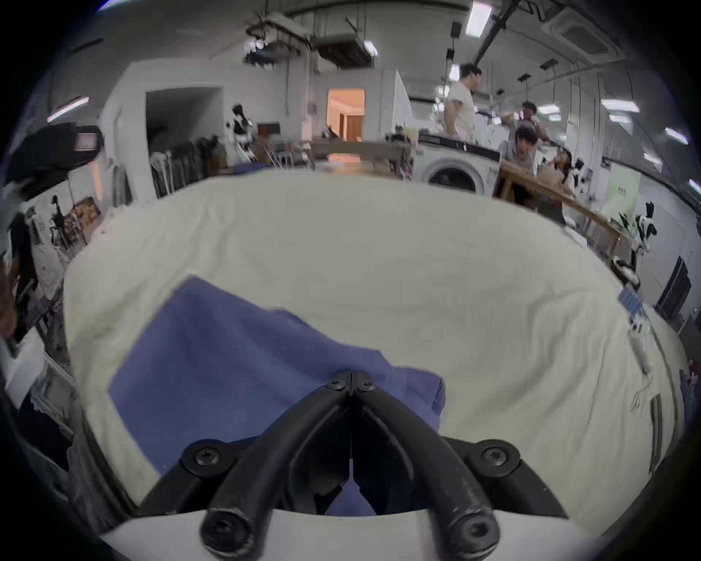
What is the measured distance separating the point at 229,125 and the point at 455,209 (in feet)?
12.71

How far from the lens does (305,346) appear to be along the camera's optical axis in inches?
6.89

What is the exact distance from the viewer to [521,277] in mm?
262

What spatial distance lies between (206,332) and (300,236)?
198mm

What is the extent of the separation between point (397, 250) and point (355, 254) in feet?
0.21

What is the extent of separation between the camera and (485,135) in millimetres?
984

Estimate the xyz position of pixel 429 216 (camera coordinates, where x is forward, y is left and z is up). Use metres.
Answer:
(0.428, -0.176, 0.142)

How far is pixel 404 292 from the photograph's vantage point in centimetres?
22.4

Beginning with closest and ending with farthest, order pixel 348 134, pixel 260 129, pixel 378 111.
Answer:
pixel 260 129 < pixel 378 111 < pixel 348 134

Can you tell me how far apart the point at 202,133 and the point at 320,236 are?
579.2 cm

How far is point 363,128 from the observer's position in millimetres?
4910

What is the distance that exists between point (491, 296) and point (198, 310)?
0.35 meters

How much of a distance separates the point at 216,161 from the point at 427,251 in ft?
16.77

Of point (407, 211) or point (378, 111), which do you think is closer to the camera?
point (407, 211)

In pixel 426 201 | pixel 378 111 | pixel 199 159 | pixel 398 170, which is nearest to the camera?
pixel 426 201

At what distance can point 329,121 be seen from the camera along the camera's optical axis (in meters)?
5.17

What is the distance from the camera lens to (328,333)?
17.9 cm

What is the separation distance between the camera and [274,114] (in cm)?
427.0

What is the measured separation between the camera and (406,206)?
0.47 m

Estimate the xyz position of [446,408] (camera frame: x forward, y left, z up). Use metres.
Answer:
(0.127, -0.072, -0.097)

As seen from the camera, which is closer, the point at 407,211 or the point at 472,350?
the point at 472,350

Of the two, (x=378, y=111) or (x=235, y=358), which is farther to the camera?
(x=378, y=111)

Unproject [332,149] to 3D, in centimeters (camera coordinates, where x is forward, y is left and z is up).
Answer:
(136.5, 13.5, 98.8)
